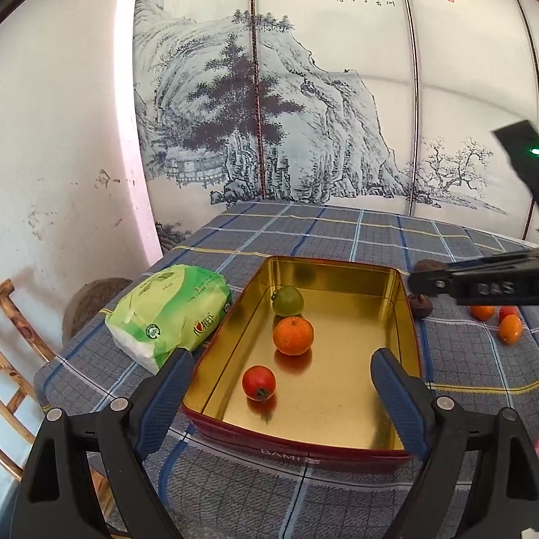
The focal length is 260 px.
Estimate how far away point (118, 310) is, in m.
0.237
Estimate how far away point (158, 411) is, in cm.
7.1
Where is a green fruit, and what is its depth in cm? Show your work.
Position in the image: (287, 300)
Edge pixels: (272, 303), (303, 299)
Size in the image = sqrt((303 - 272)^2 + (303 - 299)^2) = 31 px
Physical size ≈ 3.6 cm
Distance from the camera = focal length * physical size / size in the image = 260 * 3.6 / 31 = 30.2 cm
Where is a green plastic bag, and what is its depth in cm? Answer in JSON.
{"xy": [176, 307], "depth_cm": 24.9}
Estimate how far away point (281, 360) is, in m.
0.255
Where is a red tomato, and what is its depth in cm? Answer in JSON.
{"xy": [259, 384], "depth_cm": 19.8}
